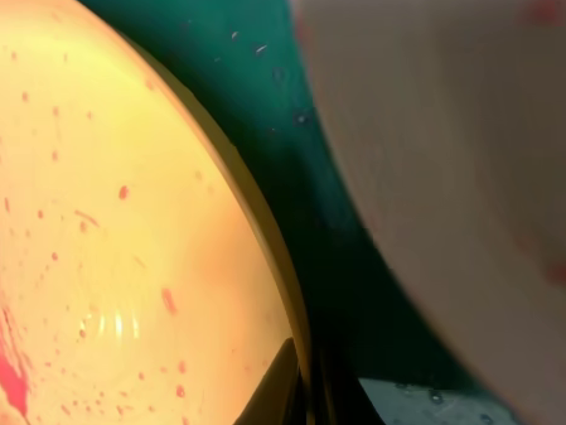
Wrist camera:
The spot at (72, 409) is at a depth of 14.7 cm.
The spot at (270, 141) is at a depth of 8.9 cm.
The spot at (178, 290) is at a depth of 11.2 cm.
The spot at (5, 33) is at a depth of 11.5 cm.
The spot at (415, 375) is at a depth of 9.0 cm.
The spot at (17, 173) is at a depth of 12.7 cm.
